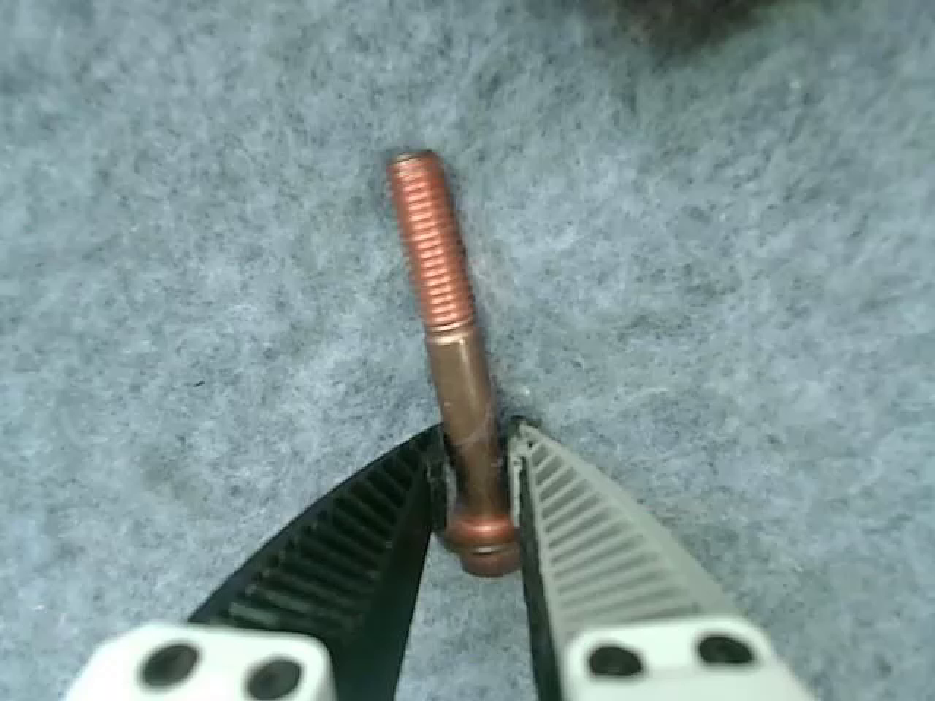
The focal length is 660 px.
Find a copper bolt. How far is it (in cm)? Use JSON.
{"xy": [455, 364], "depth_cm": 11.1}
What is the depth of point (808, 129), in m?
0.100
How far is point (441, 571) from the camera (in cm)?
14.0
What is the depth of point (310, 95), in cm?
10.4
